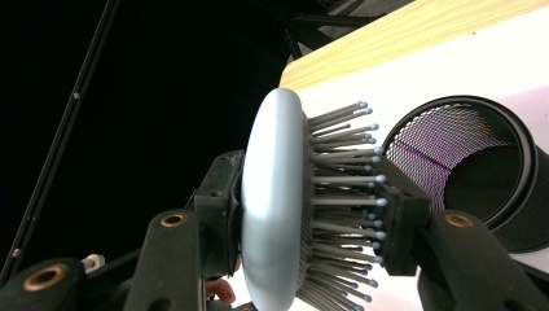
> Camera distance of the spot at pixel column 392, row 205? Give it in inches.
3.0 in.
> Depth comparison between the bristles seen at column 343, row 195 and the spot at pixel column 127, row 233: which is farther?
The spot at pixel column 127, row 233.
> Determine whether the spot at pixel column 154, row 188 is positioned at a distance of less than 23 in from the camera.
No.
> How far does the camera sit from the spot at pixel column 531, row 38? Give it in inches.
9.2 in.
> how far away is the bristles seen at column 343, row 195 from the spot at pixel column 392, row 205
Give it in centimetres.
1.6 cm.
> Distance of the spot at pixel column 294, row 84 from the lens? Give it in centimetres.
57.9 cm.
